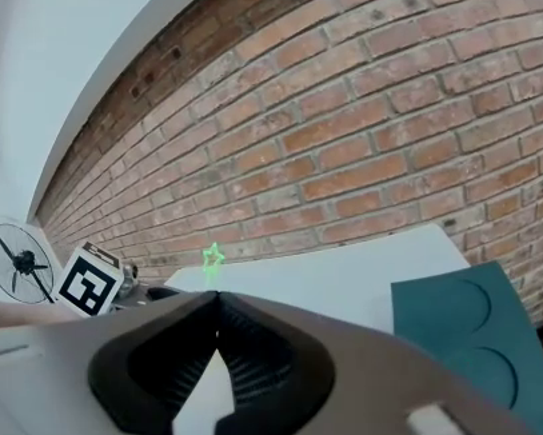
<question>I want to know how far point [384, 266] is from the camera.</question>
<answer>40.6 centimetres</answer>
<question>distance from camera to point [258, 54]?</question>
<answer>36.8 centimetres</answer>
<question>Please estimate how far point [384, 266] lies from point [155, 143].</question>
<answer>68.2 centimetres</answer>
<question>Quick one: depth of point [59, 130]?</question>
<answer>43.4 centimetres</answer>
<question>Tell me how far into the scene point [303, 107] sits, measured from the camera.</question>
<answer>40.5 centimetres</answer>
